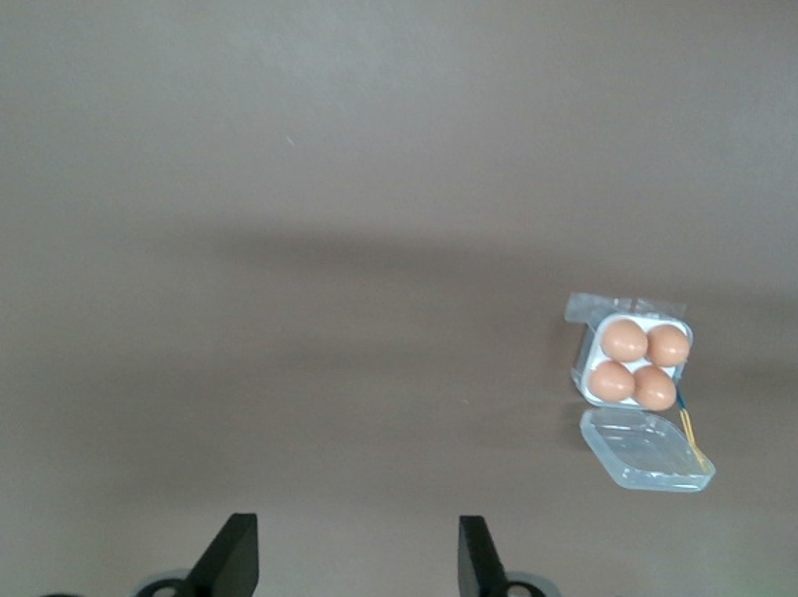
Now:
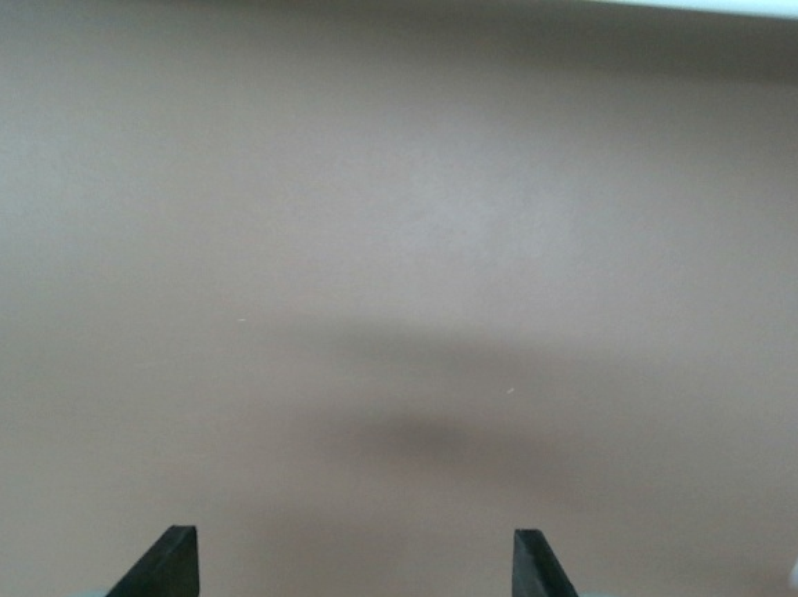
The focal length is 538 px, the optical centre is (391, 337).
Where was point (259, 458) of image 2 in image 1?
[6, 245]
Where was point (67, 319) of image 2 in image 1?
out of view
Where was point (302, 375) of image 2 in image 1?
[38, 135]
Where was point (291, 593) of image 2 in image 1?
[81, 395]
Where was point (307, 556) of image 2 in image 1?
[91, 352]
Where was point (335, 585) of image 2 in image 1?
[129, 379]
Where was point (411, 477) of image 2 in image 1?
[193, 250]
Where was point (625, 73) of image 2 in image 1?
out of view
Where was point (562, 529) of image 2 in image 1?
[359, 291]
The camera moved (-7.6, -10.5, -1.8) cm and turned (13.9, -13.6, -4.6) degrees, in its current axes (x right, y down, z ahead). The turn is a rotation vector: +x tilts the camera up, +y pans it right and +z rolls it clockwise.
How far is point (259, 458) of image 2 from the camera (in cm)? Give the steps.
Match in image 1: (6, 245)
Lens distortion: small
Without the rotation = (6, 245) rotated by (-13.9, 13.6, 4.6) degrees = (180, 358)
Disparity in y = 358 - 458 = -100 px
Pixels from centre = 358 - 337 = 21 px
Depth = (focal length × move down - pixels from centre × move ahead) / disparity = (538 × (-10.5) - 21 × (-1.8)) / (-100) = (-5649 - (-37.8)) / (-100) = -5611.2 / (-100) = 56.1 cm
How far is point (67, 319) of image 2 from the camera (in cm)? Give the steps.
Match in image 1: out of view, so can't triangulate
Depth ≈ 56.4 cm
